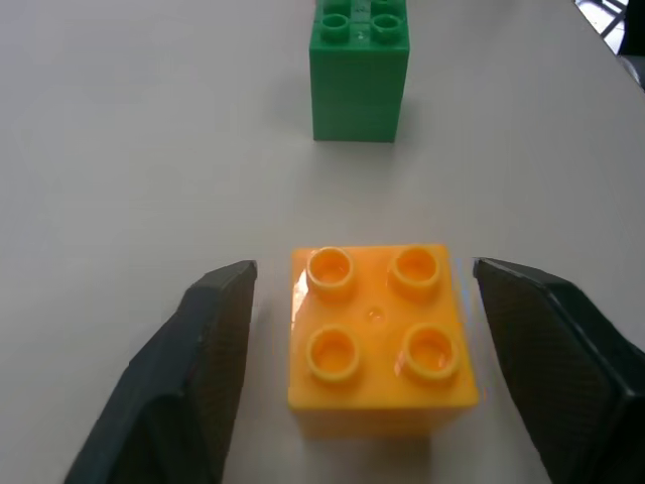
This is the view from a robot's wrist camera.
> need distance the surface at 342,335 to the surface at 401,290
15 millimetres
> What's the depth of the surface at 342,335 in this frame?
Options: 130 millimetres | 40 millimetres | 72 millimetres | 235 millimetres
72 millimetres
> Where along the depth axis is the surface at 373,442, counting from the camera?
Options: 416 millimetres | 87 millimetres | 910 millimetres | 190 millimetres
87 millimetres
> Is the surface at 413,362 nearer than 40 millimetres to the camera or not?
Options: No | Yes
No
> How far off is the surface at 458,332 from whoever took this picture?
Options: 73 millimetres | 124 millimetres | 43 millimetres
73 millimetres
